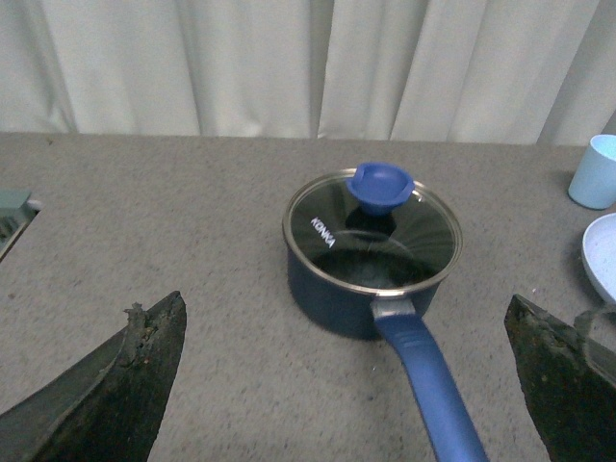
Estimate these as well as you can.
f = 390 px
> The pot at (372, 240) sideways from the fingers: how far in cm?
right: 4.9
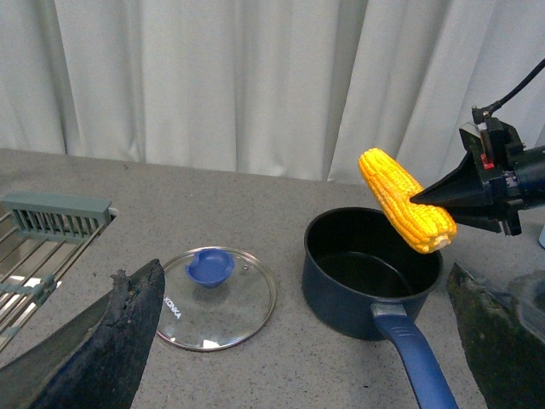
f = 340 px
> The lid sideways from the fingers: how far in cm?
left: 9.2
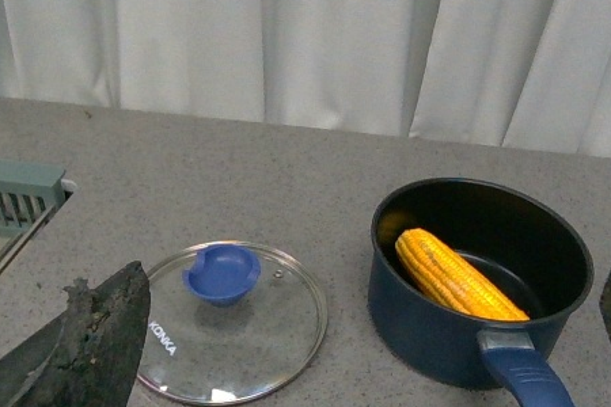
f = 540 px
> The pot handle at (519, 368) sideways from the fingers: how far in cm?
right: 10.7
